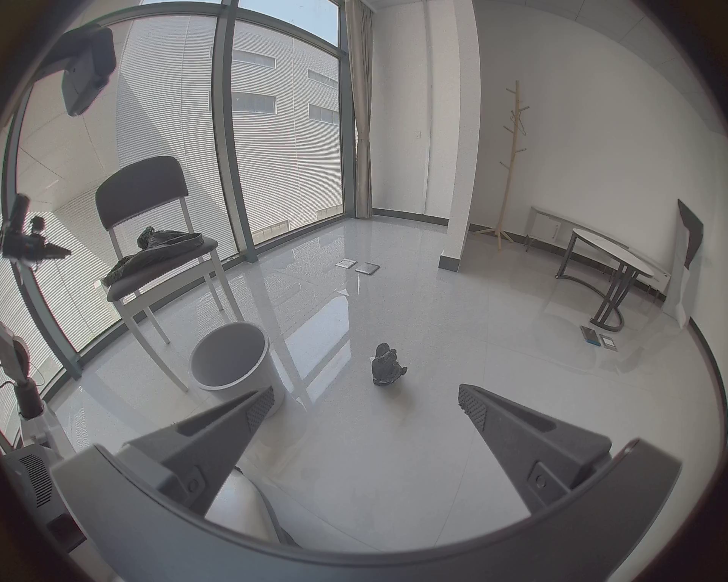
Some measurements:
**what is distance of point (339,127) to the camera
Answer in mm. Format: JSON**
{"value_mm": 1862}

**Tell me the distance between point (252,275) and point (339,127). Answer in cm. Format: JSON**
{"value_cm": 197.8}

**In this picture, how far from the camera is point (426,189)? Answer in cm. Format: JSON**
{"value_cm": 209.0}

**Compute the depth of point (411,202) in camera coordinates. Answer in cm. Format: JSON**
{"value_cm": 225.4}

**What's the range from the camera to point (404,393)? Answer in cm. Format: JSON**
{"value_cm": 57.9}

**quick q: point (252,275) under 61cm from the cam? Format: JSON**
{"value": false}

